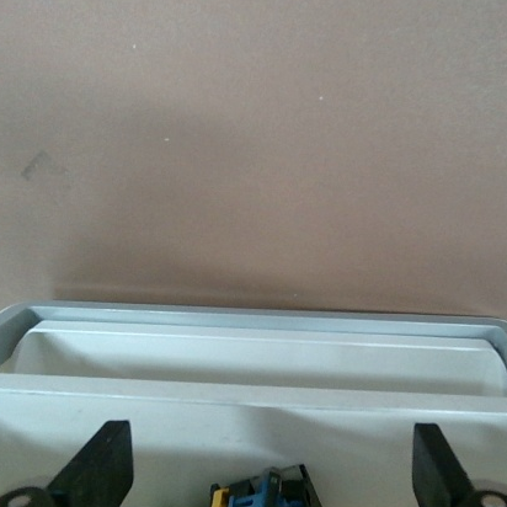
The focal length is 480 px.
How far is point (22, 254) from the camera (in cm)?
27.2
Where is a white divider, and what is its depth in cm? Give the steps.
Position in the image: (90, 350)
Opposite edges: (18, 346), (505, 368)
Size in pixels = sqrt((505 - 18)^2 + (368 - 346)^2) = 487 px
Real size ≈ 25.2 cm
Depth = focal length * real size / size in pixels = 480 * 25.2 / 487 = 24.8 cm
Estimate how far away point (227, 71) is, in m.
0.233
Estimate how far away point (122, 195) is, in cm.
25.7
